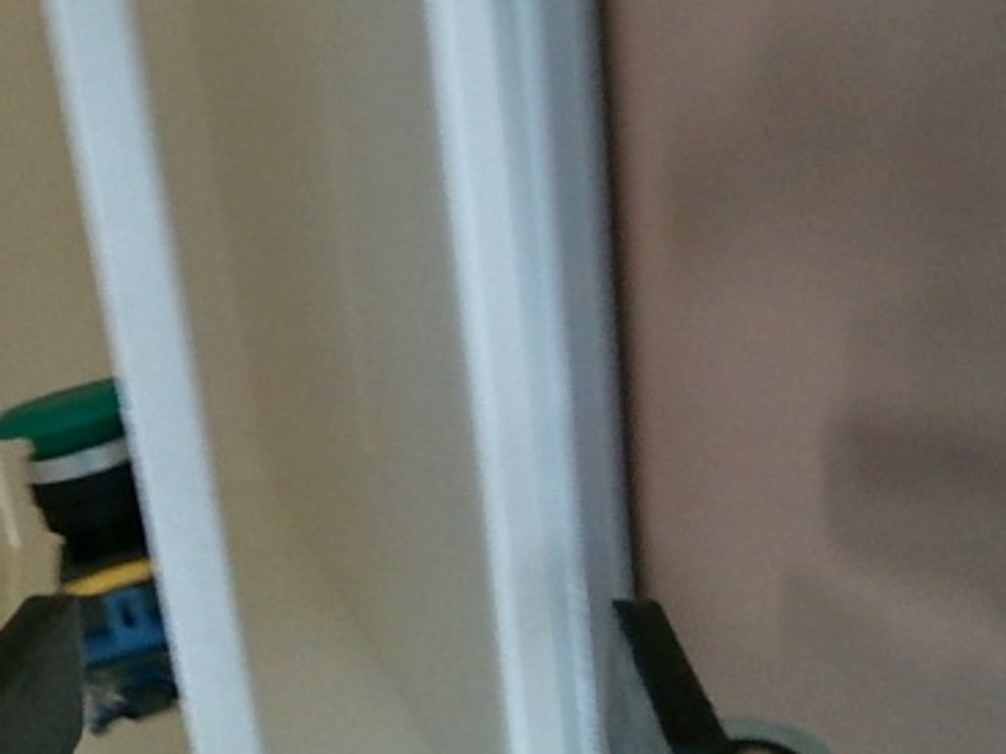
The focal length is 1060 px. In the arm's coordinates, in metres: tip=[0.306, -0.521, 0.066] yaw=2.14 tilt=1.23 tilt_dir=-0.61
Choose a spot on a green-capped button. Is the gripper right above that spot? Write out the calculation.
Green-capped button: pixel (66, 422)
Spot straight below the gripper: (737, 550)
Error right in the picture ≈ -0.127 m
Error up in the picture ≈ -0.024 m (measured in the arm's xy plane; from this camera angle, the point appears above the landing spot)
Picture right, in the arm's axes = (cos(yaw), sin(yaw)) = (cos(2.14), sin(2.14)) = (-0.539, 0.842)
Picture up, in the arm's axes = (-sin(yaw), cos(yaw)) = (-0.842, -0.539)
Move = error right * picture right + error up * picture up = -0.127 * (-0.539, 0.842) + (-0.024) * (-0.842, -0.539) = (0.089, -0.094) m
New position = tip + move = (0.306, -0.521) + (0.089, -0.094) = (0.395, -0.615) m
Length of the move = sqrt(0.089^2 + (-0.094)^2) = 0.129 m
Lined up (within 0.02 m)? 0.129 >= 0.02, so no
